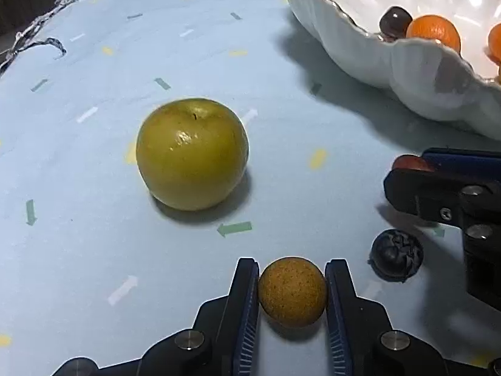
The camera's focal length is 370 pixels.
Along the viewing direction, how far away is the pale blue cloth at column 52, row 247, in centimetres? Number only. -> 13.8
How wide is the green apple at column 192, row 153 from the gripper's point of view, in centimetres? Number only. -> 4.6
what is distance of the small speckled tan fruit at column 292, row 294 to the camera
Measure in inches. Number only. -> 4.2
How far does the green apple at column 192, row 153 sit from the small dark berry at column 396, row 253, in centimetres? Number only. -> 8.7
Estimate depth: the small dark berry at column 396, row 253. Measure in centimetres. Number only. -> 14.0
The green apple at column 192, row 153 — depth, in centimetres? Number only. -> 13.5
